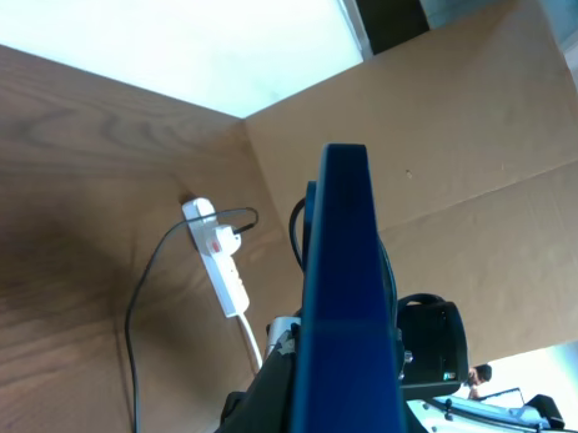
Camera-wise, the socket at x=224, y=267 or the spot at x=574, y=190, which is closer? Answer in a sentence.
The socket at x=224, y=267 is nearer the lens.
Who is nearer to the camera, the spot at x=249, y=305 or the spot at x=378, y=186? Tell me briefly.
The spot at x=249, y=305.
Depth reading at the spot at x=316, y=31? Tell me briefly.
About 0.733 m from the camera.
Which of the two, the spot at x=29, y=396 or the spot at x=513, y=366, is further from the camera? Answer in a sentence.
The spot at x=513, y=366 is further.
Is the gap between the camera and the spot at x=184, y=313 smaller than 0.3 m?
No.
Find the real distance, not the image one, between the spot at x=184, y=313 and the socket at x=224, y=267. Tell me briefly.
About 0.118 m, straight-line.
